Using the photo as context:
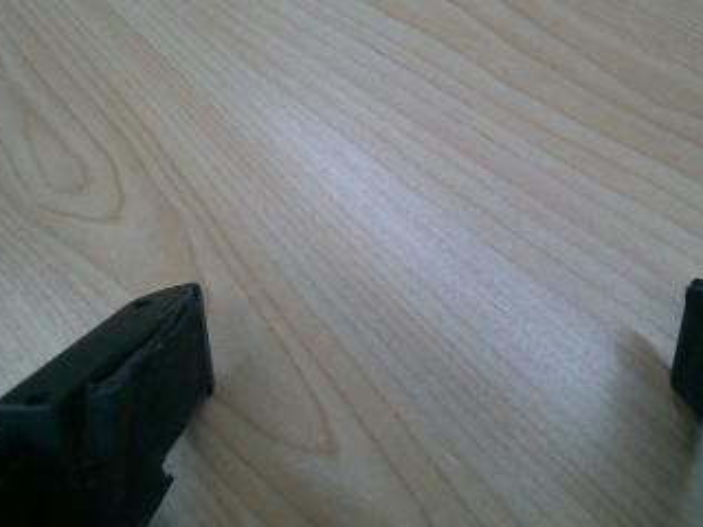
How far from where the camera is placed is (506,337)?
0.319 ft

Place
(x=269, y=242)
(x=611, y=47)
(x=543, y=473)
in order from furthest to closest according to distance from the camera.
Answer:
(x=611, y=47), (x=269, y=242), (x=543, y=473)

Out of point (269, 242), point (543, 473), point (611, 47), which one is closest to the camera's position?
point (543, 473)

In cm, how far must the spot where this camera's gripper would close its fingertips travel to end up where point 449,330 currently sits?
1.4

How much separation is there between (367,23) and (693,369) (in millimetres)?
126

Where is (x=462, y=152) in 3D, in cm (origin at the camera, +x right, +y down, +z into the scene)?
(2.8, -2.8, 12.0)

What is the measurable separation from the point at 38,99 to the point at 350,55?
0.286ft

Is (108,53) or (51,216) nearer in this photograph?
(51,216)

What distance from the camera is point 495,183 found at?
115mm

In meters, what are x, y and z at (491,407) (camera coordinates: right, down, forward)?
(0.027, 0.028, 0.091)

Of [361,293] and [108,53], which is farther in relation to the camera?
[108,53]

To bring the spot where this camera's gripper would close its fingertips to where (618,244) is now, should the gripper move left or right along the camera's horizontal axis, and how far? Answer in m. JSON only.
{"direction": "right", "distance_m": 0.042}

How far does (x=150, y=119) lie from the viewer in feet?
0.436

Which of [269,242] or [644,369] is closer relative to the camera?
[644,369]

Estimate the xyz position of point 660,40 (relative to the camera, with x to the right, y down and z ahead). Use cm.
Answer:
(9.2, -6.7, 13.3)

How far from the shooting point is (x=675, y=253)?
102mm

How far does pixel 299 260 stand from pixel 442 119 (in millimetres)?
54

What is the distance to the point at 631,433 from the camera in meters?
0.086

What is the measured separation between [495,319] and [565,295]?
0.055 feet

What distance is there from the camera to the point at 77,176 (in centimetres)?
12.6

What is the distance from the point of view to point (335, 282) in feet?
0.349

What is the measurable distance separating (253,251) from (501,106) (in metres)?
0.076

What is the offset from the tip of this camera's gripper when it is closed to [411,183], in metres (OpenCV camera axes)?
(-0.005, -0.026, 0.006)

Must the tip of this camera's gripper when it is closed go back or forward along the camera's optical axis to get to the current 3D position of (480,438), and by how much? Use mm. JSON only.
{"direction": "back", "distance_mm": 22}

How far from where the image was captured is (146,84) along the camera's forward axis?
13.9cm

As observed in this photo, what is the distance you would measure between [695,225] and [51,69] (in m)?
0.178

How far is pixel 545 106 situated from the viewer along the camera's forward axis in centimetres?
12.5
